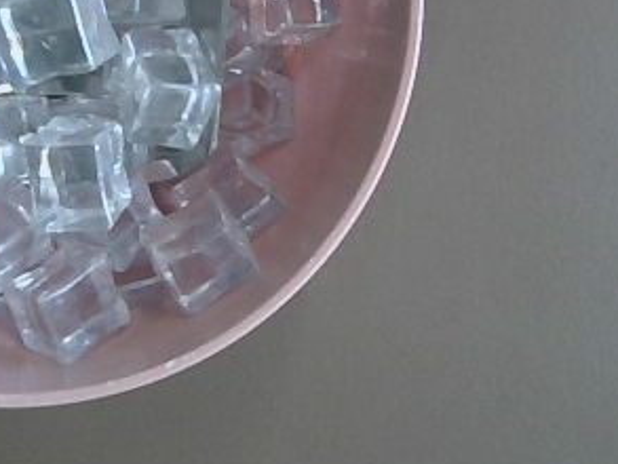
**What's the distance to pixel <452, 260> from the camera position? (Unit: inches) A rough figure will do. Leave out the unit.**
14

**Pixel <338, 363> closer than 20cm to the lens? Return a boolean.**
False

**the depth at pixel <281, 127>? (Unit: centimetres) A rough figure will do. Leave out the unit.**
29

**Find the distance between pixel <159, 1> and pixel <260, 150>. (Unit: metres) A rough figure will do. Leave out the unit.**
0.07

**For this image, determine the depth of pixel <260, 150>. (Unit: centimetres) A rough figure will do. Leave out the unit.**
30

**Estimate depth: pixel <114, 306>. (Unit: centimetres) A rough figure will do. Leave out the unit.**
26

